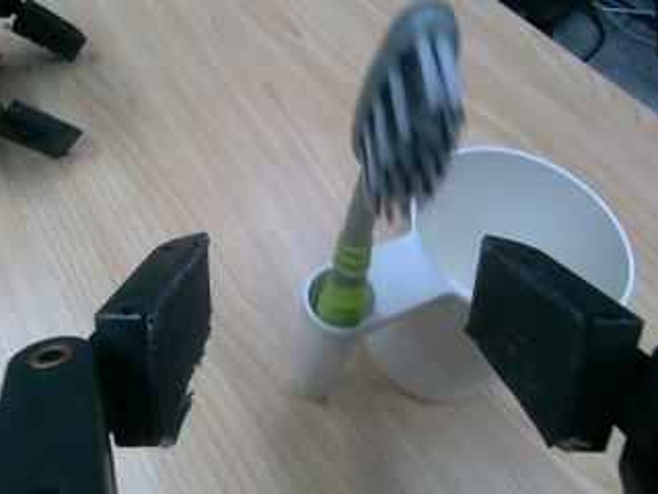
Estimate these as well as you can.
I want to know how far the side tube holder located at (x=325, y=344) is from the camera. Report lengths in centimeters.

Roughly 13.7 cm

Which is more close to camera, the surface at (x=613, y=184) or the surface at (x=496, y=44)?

The surface at (x=613, y=184)

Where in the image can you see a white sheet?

I can't see the white sheet here.

